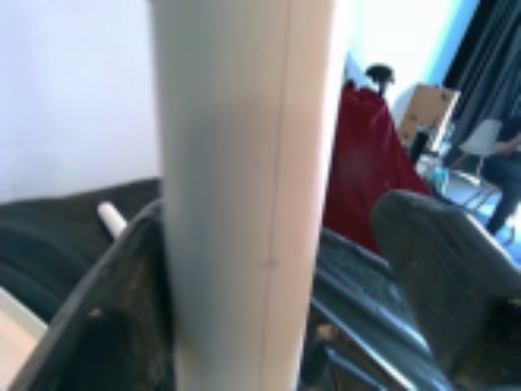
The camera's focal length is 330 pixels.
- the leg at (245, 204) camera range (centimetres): 5.6
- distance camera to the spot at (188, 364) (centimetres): 7.5
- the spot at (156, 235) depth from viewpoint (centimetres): 6.9
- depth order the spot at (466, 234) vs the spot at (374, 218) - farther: spot at (374, 218)
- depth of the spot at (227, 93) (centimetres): 5.1
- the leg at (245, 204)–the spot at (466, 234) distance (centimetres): 4.6
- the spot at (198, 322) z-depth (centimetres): 6.7
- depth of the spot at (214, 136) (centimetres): 5.4
